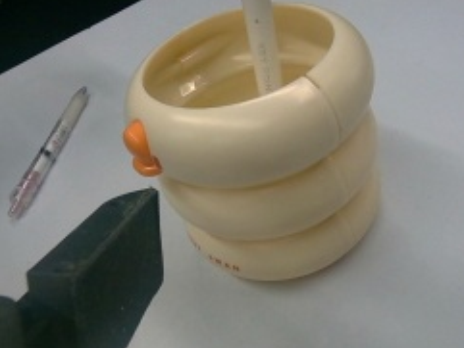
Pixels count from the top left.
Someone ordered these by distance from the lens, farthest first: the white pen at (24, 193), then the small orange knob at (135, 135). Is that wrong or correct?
correct
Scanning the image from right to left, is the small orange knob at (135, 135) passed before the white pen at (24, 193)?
yes
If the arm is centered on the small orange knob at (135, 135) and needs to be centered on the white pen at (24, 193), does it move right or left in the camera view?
left
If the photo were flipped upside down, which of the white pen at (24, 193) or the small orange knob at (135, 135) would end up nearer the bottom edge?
the small orange knob
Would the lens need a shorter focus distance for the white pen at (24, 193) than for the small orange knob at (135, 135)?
no
